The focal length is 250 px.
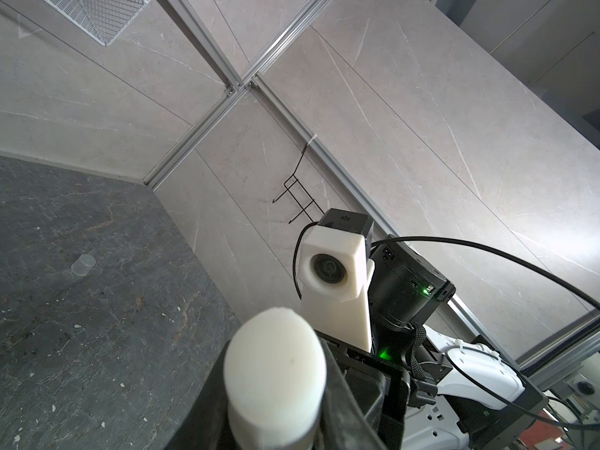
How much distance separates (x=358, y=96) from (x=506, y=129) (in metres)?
0.372

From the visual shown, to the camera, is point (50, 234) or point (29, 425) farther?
point (50, 234)

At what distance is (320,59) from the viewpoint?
0.744 metres

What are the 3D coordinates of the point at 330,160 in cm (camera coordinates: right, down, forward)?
(8.2, -17.3, 71.4)

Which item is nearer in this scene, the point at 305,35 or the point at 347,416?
the point at 347,416

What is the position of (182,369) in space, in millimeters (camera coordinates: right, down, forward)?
(-221, 250, 459)

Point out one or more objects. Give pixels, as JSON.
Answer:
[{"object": "small clear cap", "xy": [83, 266]}]

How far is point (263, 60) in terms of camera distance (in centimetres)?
74.7

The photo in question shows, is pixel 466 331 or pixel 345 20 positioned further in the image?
pixel 345 20

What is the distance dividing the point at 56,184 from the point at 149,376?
404 mm

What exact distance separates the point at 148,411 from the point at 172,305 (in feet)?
0.659

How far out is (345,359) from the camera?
0.164 m

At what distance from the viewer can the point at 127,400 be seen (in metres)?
0.349

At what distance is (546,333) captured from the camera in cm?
66.0

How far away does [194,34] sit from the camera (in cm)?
52.6

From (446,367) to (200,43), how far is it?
0.723 meters

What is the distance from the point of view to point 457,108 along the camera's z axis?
2.261 feet

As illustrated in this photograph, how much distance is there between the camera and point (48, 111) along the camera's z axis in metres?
0.433
